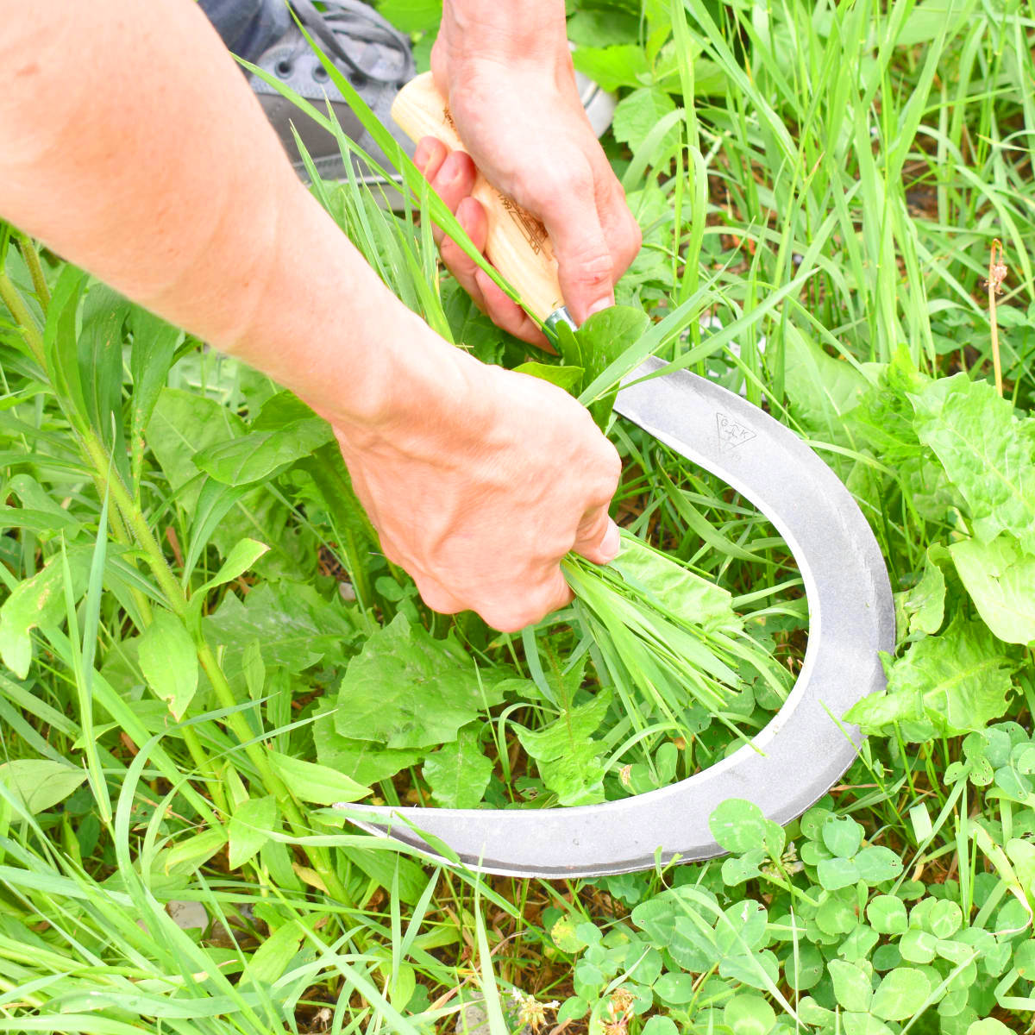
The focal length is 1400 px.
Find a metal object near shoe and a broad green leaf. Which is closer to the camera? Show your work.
Metal object near shoe: at (824, 580), depth ~ 71.0 cm
Broad green leaf: at (104, 366), depth ~ 61.7 cm
Compare the depths: 61.7 < 71.0
Closer: broad green leaf
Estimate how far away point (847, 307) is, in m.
0.84
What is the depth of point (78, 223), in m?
0.48
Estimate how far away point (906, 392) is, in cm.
67.0
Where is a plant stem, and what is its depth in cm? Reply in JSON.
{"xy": [208, 662], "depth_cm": 65.5}
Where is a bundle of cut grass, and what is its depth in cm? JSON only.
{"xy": [668, 631], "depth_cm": 69.8}
